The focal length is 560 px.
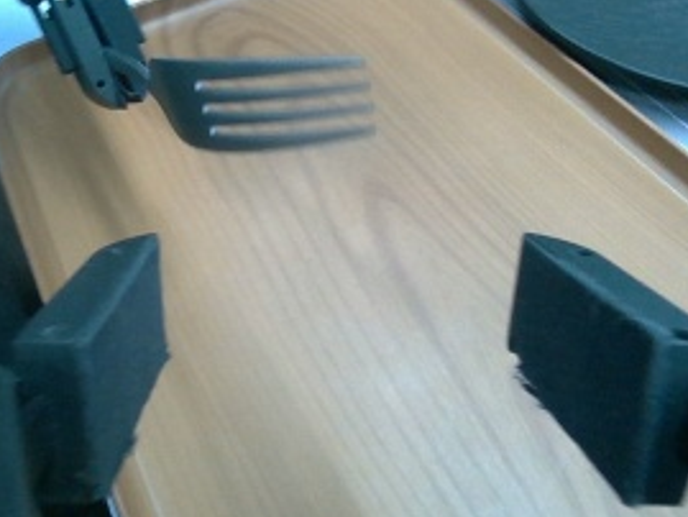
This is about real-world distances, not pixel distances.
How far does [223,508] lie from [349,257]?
105 millimetres

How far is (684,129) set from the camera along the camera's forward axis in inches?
10.90

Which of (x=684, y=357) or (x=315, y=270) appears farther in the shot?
(x=315, y=270)

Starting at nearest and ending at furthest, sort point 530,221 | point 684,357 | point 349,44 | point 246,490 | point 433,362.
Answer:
point 684,357 < point 246,490 < point 433,362 < point 530,221 < point 349,44

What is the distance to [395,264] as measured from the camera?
0.753 ft

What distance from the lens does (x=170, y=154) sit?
255 mm

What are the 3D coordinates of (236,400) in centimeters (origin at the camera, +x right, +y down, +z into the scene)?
(-3.9, 5.1, 19.9)

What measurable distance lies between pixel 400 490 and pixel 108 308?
14.0 centimetres

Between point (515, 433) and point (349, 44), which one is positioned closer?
point (515, 433)

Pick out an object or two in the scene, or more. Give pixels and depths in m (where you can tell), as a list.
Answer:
- tray [361,267]: 0.228 m
- fork [272,101]

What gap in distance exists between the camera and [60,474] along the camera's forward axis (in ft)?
0.234

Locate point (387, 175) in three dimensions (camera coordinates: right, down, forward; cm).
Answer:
(1.9, -3.8, 25.3)

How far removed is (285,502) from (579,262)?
133 millimetres

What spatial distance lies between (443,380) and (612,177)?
0.406ft

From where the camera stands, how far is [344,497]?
0.185 meters

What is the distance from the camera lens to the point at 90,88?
0.182m

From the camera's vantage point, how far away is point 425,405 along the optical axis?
7.93 inches

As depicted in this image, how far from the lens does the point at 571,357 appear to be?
0.296 feet
